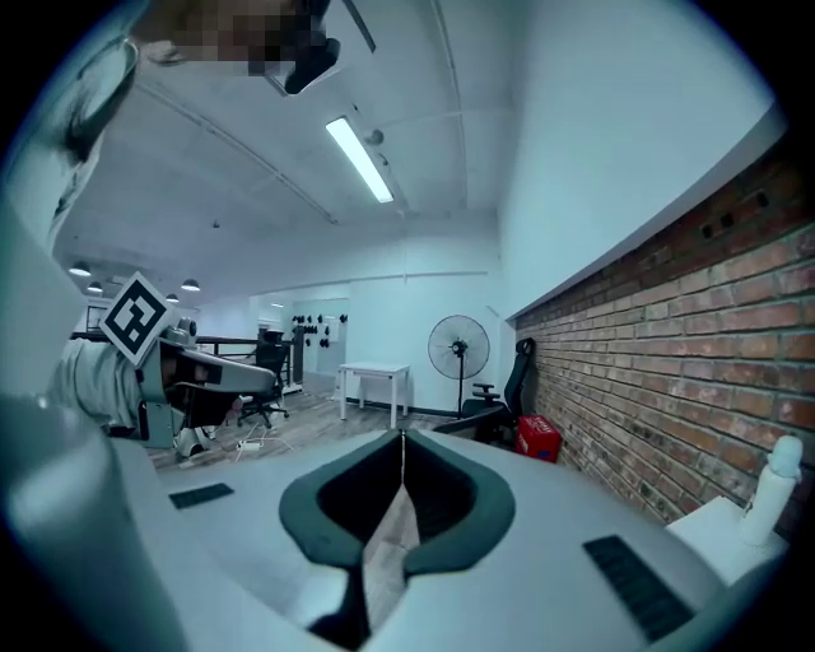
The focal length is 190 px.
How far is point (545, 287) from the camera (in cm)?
109.1
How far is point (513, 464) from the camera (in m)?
0.065
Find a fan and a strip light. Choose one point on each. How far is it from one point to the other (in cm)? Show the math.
Fan: at (460, 343), depth ≈ 233.5 cm
Strip light: at (363, 163), depth ≈ 153.5 cm
Offset across the image ≈ 212.7 cm
Depth offset = 233.5 - 153.5 = 80.0 cm
Total distance = √(offset across the image² + depth offset²) = √(212.7² + 80.0²) = 227.2 cm
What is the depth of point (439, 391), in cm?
266.7
